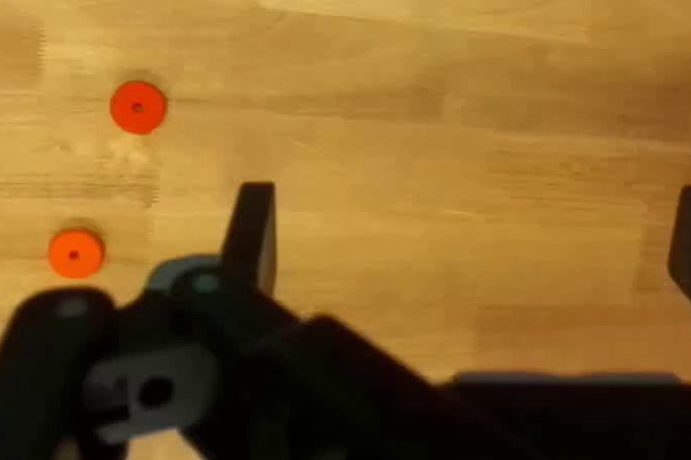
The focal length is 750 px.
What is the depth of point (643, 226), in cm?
64.7
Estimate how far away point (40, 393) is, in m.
0.090
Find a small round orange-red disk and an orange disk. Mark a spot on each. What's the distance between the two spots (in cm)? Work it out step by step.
Small round orange-red disk: pixel (138, 103), depth ≈ 51.7 cm
Orange disk: pixel (74, 245), depth ≈ 51.8 cm
Gap across the image ≈ 10.9 cm
Depth gap = 51.8 - 51.7 = 0.1 cm
Distance = √(gap across the image² + depth gap²) = √(10.9² + 0.1²) = 10.9 cm
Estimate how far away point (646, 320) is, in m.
0.670
